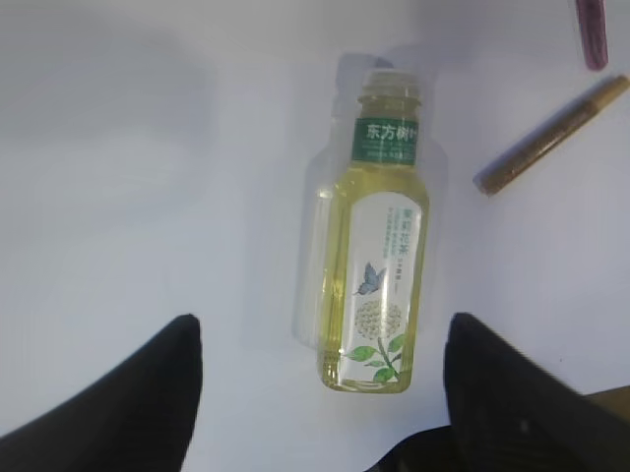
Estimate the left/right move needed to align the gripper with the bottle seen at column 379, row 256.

35 millimetres right

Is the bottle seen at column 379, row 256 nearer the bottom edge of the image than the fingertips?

nope

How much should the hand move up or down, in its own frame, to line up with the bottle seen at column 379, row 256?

51 millimetres down

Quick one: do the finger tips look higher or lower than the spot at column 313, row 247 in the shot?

lower

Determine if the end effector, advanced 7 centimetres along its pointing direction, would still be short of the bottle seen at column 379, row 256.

yep

